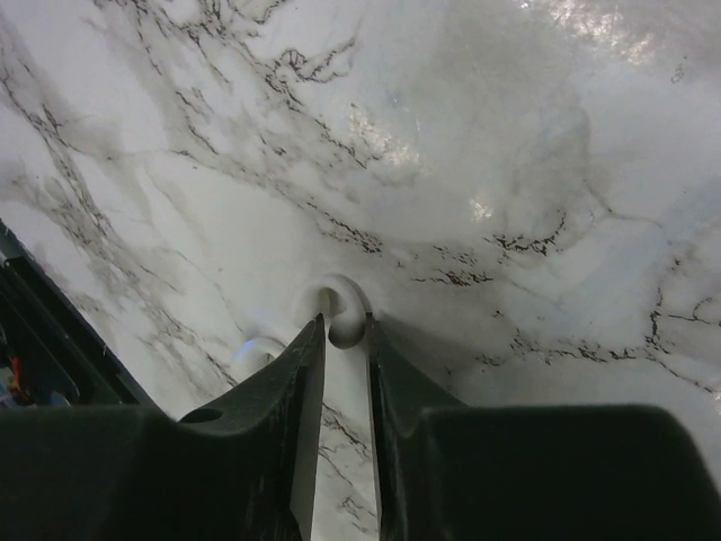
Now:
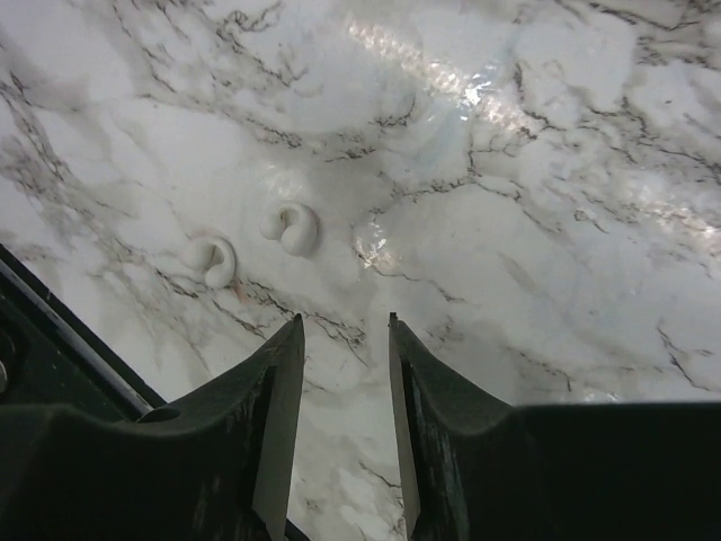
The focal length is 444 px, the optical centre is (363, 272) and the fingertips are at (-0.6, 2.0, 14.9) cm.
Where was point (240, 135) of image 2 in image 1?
[299, 223]
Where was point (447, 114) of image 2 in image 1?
[621, 249]
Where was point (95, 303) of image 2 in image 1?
[149, 370]
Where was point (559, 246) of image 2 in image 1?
out of view
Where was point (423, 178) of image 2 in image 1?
[565, 334]
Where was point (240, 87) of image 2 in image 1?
[298, 159]
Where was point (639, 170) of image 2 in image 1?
out of view
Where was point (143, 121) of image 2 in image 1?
[182, 183]
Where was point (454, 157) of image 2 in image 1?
[624, 315]
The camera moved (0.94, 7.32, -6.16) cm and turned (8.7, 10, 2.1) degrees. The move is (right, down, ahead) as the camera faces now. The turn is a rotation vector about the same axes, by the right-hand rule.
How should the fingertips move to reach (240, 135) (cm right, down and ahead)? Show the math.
Same point in image 1: (299, 223)
Lens distortion: small
Without the rotation = (299, 223) rotated by (-8.7, -10, -2.1) degrees = (217, 294)
Disparity in y = 294 − 135 = 159 px
Pixels from centre = 294 − 272 = 22 px
Depth = (focal length × move down − pixels from centre × move ahead) ÷ disparity = (444 × 7.32 − 22 × (-6.16)) ÷ 159 = (3250.08 − (-135.52)) ÷ 159 = 3385.6 ÷ 159 = 21.3 cm
Right of the camera = (x − centre x) × depth ÷ focal length = (240 − 363) × 21.3 ÷ 444 = -5.9 cm
Down from the camera = (y − centre y) × depth ÷ focal length = (135 − 272) × 21.3 ÷ 444 = -6.6 cm
Offset = (right, down, depth) − fingertips = (-5.9, -6.6, 21.3) − (-0.6, 2.0, 14.9) = (-5.3, -8.6, 6.4) cm
Between the fingers? no
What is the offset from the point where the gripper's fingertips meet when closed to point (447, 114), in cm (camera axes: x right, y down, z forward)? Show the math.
Same point in image 1: (621, 249)
Lens distortion: small
Without the rotation = (621, 249) rotated by (-8.7, -10, -2.1) degrees = (527, 308)
Disparity in y = 308 − 114 = 194 px
Pixels from centre = 308 − 272 = 36 px
Depth = (focal length × move down − pixels from centre × move ahead) ÷ disparity = (444 × 7.32 − 36 × (-6.16)) ÷ 194 = (3250.08 − (-221.76)) ÷ 194 = 3471.84 ÷ 194 = 17.9 cm
Right of the camera = (x − centre x) × depth ÷ focal length = (447 − 363) × 17.9 ÷ 444 = 3.4 cm
Down from the camera = (y − centre y) × depth ÷ focal length = (114 − 272) × 17.9 ÷ 444 = -6.4 cm
Offset = (right, down, depth) − fingertips = (3.4, -6.4, 17.9) − (-0.6, 2.0, 14.9) = (4.0, -8.4, 3.0) cm
Between the fingers? no
